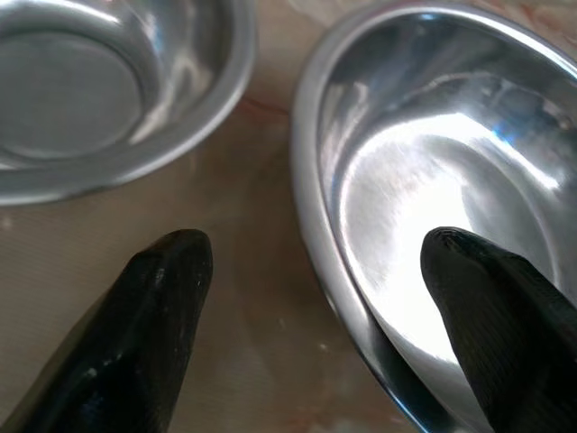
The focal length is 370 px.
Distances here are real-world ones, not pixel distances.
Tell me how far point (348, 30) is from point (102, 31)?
0.087 m

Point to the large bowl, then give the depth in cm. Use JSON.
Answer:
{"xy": [433, 179], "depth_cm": 16.0}

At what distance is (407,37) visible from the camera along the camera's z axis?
13.1cm

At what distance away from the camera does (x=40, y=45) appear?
12.4 centimetres

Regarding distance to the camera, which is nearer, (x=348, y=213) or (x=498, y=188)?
(x=348, y=213)

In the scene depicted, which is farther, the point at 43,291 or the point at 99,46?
the point at 99,46

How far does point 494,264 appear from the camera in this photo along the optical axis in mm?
75

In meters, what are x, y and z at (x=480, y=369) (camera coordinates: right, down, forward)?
(0.040, 0.031, 0.077)

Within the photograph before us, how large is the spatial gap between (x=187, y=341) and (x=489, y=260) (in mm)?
68

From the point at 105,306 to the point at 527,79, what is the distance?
17.7 centimetres

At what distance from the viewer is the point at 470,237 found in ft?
0.289

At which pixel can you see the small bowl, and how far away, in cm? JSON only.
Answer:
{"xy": [80, 90], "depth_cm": 12.3}

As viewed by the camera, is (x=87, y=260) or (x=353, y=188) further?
(x=353, y=188)

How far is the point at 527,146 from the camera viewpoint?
0.168 m

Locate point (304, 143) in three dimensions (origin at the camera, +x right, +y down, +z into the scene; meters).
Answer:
(0.003, -0.019, 0.093)

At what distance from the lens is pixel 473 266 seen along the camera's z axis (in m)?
0.080

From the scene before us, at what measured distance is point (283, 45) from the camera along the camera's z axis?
152 millimetres

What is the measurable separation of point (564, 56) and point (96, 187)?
0.179 metres

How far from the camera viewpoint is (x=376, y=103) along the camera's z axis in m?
0.145
